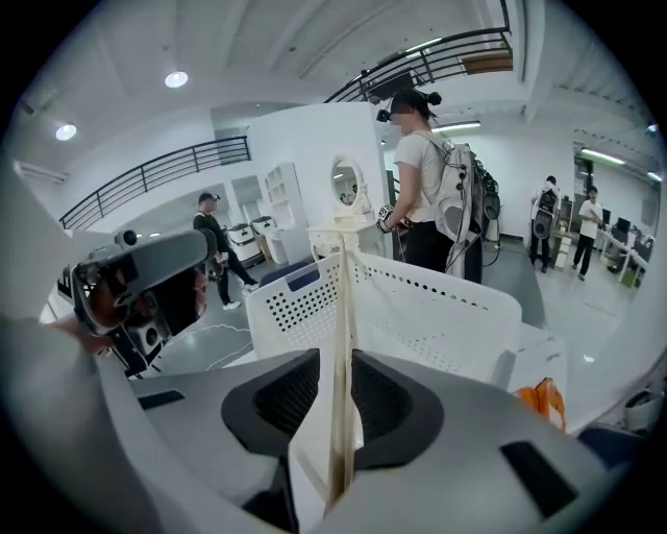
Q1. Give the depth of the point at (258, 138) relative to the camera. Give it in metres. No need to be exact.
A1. Around 2.74m.

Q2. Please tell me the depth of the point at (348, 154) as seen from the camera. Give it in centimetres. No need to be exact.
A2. Around 158cm.

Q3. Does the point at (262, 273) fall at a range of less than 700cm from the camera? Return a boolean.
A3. True

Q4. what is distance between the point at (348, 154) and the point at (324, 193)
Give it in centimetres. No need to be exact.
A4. Around 71cm.

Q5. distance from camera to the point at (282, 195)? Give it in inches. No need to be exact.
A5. Around 104in.

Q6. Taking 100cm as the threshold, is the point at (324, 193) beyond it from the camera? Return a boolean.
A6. True

